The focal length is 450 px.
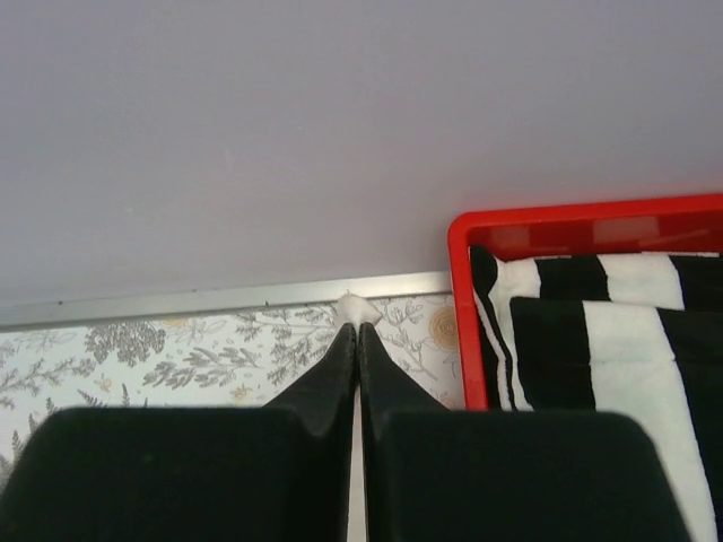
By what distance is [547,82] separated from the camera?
0.729ft

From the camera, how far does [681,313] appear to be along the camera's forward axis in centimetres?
32.9

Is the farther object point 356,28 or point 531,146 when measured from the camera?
point 531,146

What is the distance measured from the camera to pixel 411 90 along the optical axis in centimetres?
22.3

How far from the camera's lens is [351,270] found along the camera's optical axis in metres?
0.417

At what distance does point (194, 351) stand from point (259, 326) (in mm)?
63

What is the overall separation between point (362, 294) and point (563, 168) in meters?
0.202

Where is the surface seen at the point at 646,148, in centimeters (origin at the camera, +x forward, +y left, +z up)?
(27.7, -18.0, 8.0)

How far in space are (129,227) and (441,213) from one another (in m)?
0.234

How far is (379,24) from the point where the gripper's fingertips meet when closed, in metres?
0.132

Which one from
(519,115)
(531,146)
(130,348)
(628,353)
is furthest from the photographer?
(130,348)

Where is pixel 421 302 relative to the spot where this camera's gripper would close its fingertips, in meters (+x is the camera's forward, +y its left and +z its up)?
(0.248, -0.055, -0.004)

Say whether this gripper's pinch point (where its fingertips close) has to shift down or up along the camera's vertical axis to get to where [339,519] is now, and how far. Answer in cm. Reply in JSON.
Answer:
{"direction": "down", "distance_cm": 1.9}

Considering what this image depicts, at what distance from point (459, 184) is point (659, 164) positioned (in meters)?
0.133

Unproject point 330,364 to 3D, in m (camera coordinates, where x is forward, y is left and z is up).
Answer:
(0.105, 0.007, -0.021)

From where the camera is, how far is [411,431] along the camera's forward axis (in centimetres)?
3.3

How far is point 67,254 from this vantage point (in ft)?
1.185

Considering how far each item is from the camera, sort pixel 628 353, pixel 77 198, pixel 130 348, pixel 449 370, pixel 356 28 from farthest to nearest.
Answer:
pixel 130 348 → pixel 449 370 → pixel 628 353 → pixel 77 198 → pixel 356 28

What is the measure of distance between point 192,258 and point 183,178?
116 mm

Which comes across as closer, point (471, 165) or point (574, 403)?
point (471, 165)

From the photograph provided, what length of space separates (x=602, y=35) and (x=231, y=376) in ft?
1.167

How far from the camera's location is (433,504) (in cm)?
3.0

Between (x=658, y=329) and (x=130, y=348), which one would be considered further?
(x=130, y=348)

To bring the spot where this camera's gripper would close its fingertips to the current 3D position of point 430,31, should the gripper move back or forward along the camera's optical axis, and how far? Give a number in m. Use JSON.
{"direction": "forward", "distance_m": 0.042}

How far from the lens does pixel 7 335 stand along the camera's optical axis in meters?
0.431

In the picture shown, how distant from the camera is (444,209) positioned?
0.332 meters

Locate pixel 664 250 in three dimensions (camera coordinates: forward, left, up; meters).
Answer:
(0.366, -0.252, 0.022)
